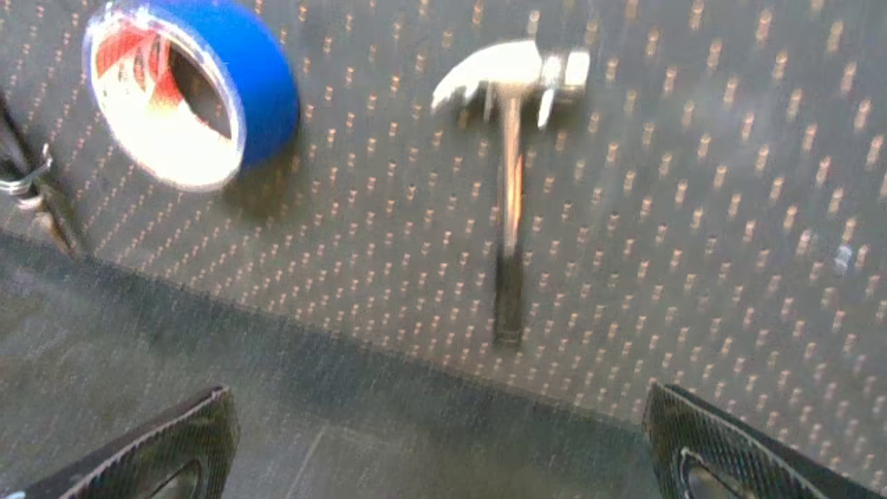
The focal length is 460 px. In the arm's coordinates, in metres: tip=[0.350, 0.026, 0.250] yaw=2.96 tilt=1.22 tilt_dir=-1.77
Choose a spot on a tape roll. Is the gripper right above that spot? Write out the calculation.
Tape roll: pixel (136, 104)
Spot straight below the gripper: below the picture
Offset right in the picture ≈ -0.173 m
Offset up in the picture ≈ 0.184 m
Picture right, in the arm's axes = (cos(yaw), sin(yaw)) = (cos(2.96), sin(2.96)) = (-0.984, 0.181)
Picture up, in the arm's axes = (-sin(yaw), cos(yaw)) = (-0.181, -0.984)
Move = offset right · picture right + offset up · picture up = -0.173 · (-0.984, 0.181) + 0.184 · (-0.181, -0.984) = (0.137, -0.212) m
New position = tip + move = (0.350, 0.026) + (0.137, -0.212) = (0.487, -0.186) m
Distance to move = √(0.137² + (-0.212)²) = 0.252 m
Lined up (within 0.02 m)? 0.252 ≥ 0.02, so no
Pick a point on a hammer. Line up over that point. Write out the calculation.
Hammer: pixel (516, 74)
Spot straight below the gripper: below the picture
Offset right in the picture ≈ 0.032 m
Offset up in the picture ≈ 0.162 m
Picture right, in the arm's axes = (cos(yaw), sin(yaw)) = (cos(2.96), sin(2.96)) = (-0.984, 0.181)
Picture up, in the arm's axes = (-sin(yaw), cos(yaw)) = (-0.181, -0.984)
Move = offset right · picture right + offset up · picture up = 0.032 · (-0.984, 0.181) + 0.162 · (-0.181, -0.984) = (-0.061, -0.154) m
New position = tip + move = (0.350, 0.026) + (-0.061, -0.154) = (0.289, -0.128) m
Distance to move = √((-0.061)² + (-0.154)²) = 0.166 m
Lined up before the move (within 0.02 m)? 0.166 ≥ 0.02, so no
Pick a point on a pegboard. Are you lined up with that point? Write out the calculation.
Pegboard: pixel (707, 185)
Spot straight below the gripper: below the picture
Offset right in the picture ≈ 0.129 m
Offset up in the picture ≈ 0.132 m
Picture right, in the arm's axes = (cos(yaw), sin(yaw)) = (cos(2.96), sin(2.96)) = (-0.984, 0.181)
Picture up, in the arm's axes = (-sin(yaw), cos(yaw)) = (-0.181, -0.984)
Move = offset right · picture right + offset up · picture up = 0.129 · (-0.984, 0.181) + 0.132 · (-0.181, -0.984) = (-0.151, -0.107) m
New position = tip + move = (0.350, 0.026) + (-0.151, -0.107) = (0.199, -0.081) m
Distance to move = √((-0.151)² + (-0.107)²) = 0.185 m
Lined up (within 0.02 m)? 0.185 ≥ 0.02, so no
